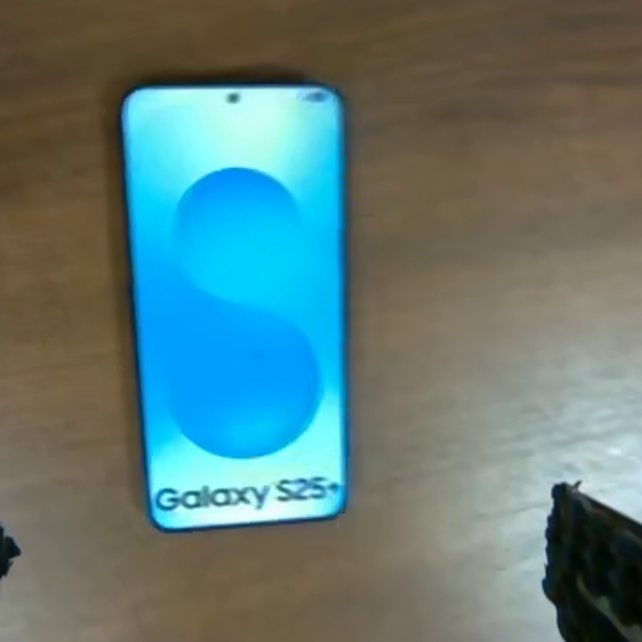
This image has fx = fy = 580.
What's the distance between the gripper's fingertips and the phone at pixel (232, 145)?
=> 13.7 cm
